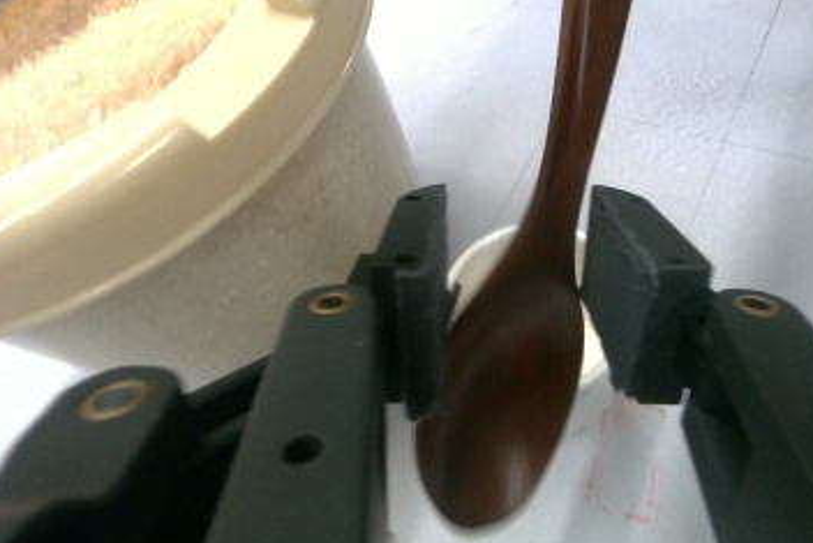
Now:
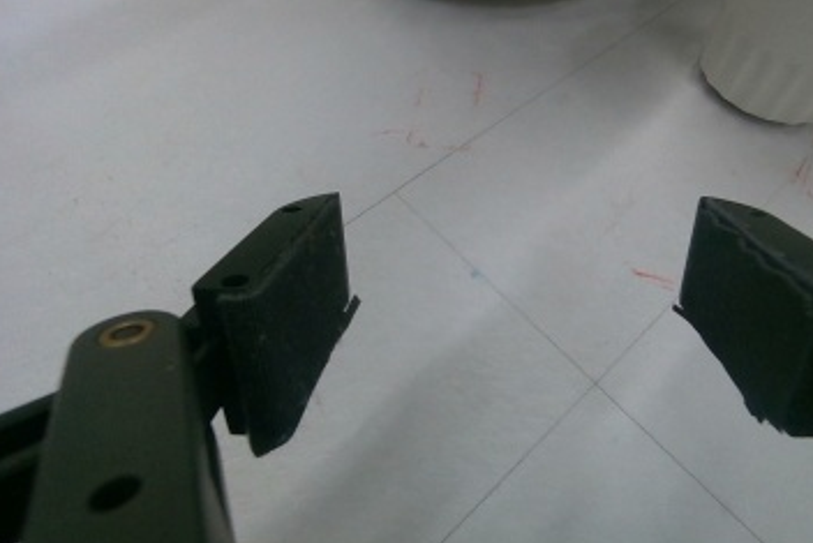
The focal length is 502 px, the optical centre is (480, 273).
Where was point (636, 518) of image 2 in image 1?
out of view
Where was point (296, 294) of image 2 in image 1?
on the gripper
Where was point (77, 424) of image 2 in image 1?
on the gripper
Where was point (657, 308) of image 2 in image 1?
out of view
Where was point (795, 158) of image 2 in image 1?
[586, 464]
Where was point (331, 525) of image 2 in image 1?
out of view
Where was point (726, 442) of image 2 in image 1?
out of view
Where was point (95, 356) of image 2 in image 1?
on the gripper
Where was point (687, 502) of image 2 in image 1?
out of view
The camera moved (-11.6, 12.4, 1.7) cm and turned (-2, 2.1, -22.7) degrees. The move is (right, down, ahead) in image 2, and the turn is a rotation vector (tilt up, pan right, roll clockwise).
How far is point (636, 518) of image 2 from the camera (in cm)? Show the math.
In image 1: out of view, so can't triangulate
Depth ≈ 12.8 cm
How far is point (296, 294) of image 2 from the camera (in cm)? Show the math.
In image 1: it moves with the camera, so can't triangulate
Depth ≈ 8.4 cm
